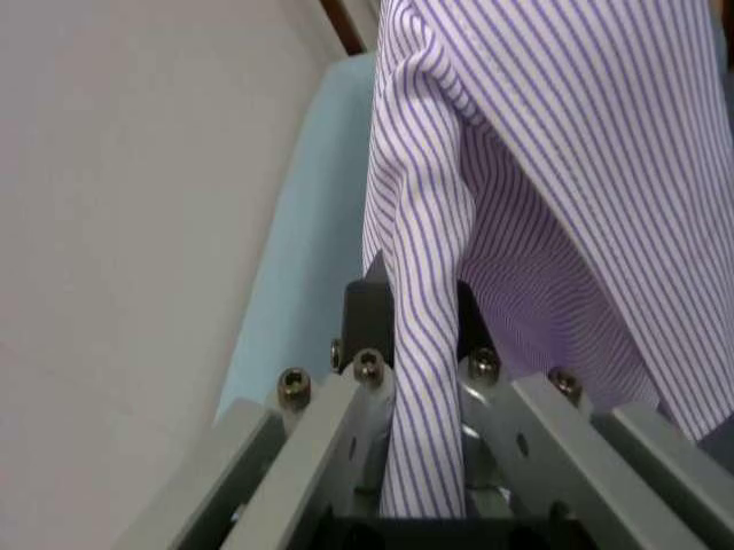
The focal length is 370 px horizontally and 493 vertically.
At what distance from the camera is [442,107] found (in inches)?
4.41

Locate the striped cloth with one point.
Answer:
(430, 345)
